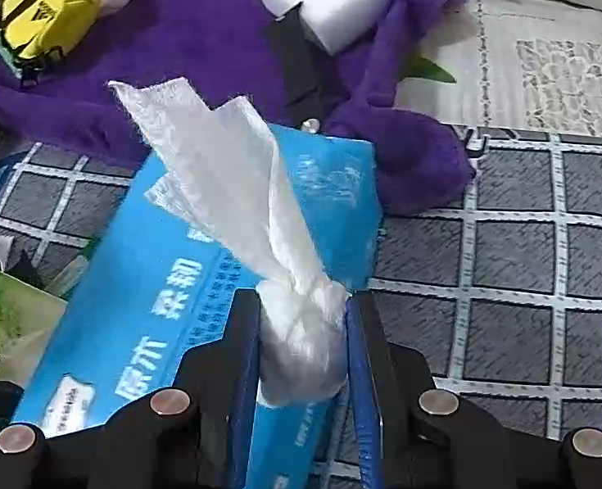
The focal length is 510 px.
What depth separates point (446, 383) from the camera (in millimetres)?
187

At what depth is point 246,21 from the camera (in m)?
0.320

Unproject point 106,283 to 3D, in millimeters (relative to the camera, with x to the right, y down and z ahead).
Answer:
(-66, 15, 165)

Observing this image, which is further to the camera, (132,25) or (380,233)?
(132,25)

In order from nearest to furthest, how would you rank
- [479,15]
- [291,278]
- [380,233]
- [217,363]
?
[217,363] < [291,278] < [380,233] < [479,15]

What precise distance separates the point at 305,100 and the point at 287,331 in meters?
0.180

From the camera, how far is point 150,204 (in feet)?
0.590

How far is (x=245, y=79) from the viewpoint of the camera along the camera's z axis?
0.946 feet

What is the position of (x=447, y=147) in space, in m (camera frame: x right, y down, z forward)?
(0.069, -0.044, 0.225)

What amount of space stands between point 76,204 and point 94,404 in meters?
0.150

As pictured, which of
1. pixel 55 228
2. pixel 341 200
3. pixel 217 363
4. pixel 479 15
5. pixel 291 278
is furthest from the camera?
pixel 479 15

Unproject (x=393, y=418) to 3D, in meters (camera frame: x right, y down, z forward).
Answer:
(0.015, 0.030, 0.081)

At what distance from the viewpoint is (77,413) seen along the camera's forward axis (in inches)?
5.48

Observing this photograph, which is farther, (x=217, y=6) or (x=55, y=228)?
(x=217, y=6)

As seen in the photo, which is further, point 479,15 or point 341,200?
point 479,15

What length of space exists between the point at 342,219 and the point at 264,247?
0.050 meters

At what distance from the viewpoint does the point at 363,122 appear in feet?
0.702

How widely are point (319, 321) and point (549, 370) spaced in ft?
0.399

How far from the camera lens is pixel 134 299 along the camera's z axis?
0.158 m

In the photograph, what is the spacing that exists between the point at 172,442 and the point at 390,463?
0.035 meters

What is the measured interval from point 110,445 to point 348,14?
265 mm

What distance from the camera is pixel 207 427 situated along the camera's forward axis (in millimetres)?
79

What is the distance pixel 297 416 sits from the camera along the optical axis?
146 millimetres
